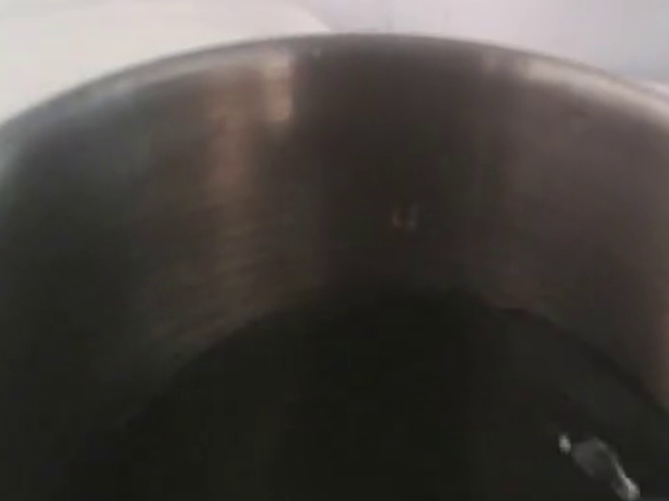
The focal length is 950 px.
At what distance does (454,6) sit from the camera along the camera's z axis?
20.34 inches

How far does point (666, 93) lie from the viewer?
49.5 cm

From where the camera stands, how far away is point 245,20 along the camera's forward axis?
0.558 meters

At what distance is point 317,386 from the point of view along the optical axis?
139mm

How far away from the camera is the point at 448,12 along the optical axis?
0.520 meters

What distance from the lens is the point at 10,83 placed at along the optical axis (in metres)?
0.507

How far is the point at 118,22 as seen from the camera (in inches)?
22.34
